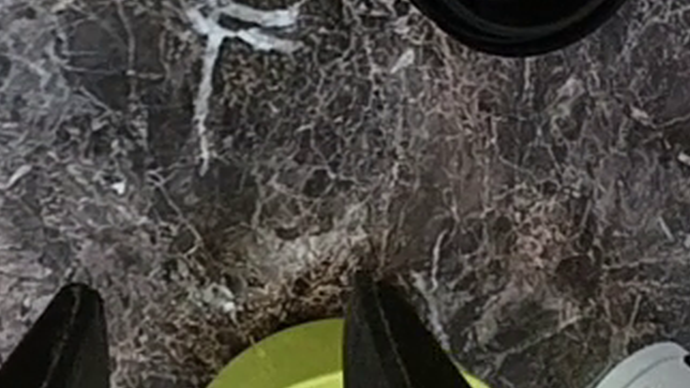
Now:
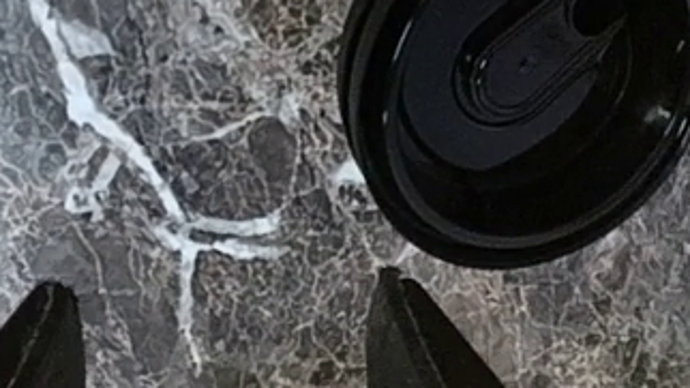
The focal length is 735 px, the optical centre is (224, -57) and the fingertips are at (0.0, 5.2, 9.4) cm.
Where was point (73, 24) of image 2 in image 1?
out of view
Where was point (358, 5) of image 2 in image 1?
out of view
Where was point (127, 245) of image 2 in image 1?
[161, 25]
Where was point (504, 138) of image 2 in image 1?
out of view
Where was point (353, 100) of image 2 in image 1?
out of view
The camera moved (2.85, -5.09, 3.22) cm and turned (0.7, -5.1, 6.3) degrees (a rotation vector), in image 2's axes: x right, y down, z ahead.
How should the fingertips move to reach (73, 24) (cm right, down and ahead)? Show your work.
In image 1: out of view, so can't triangulate
Depth ≈ 16.7 cm
Right of the camera = (x - centre x) · depth / focal length = (73 - 224) · 16.7 / 735 = -3.4 cm
Down from the camera = (y - centre y) · depth / focal length = (24 - (-57)) · 16.7 / 735 = 1.8 cm
From the fingertips = (right, down, depth) - fingertips = (-3.4, 1.8, 16.7) - (0.0, 5.2, 9.4) = (-3.4, -3.4, 7.3) cm
Between the fingers? no
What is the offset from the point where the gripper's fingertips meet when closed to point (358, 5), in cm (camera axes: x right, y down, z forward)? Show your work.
In image 1: out of view, so can't triangulate
Depth ≈ 14.5 cm
Right of the camera = (x - centre x) · depth / focal length = (358 - 224) · 14.5 / 735 = 2.6 cm
Down from the camera = (y - centre y) · depth / focal length = (5 - (-57)) · 14.5 / 735 = 1.2 cm
From the fingertips = (right, down, depth) - fingertips = (2.6, 1.2, 14.5) - (0.0, 5.2, 9.4) = (2.6, -4.0, 5.1) cm
Between the fingers? no
